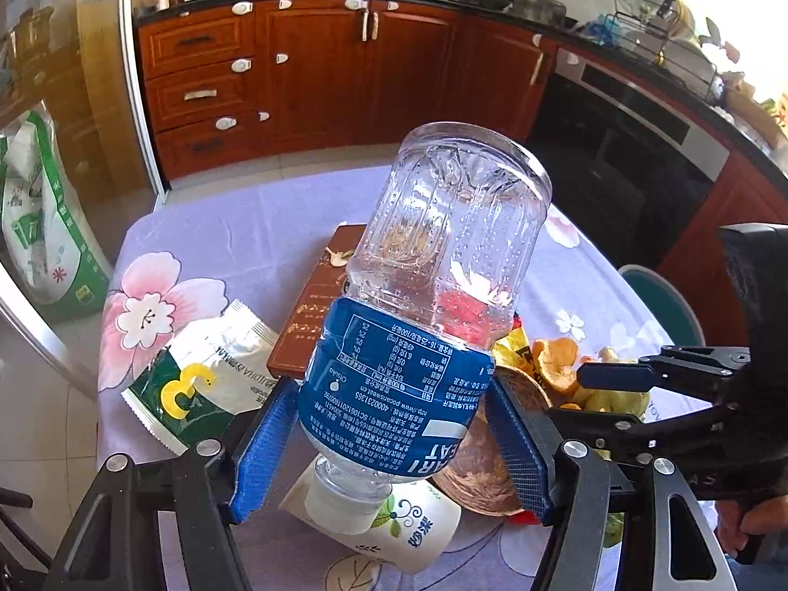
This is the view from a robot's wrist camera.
Were both items moved onto the same ray from the camera without changing their distances, which would be the occluder, the paper cup or the plastic bottle at 427,337?
Answer: the plastic bottle
Suppose a laser rangefinder on the camera measures both. Which reflection returns later, the plastic bottle at 427,337 or the paper cup?
Answer: the paper cup
After a quarter turn clockwise of the image, which of the paper cup or the plastic bottle at 427,337 lies closer to the right edge?
Answer: the plastic bottle
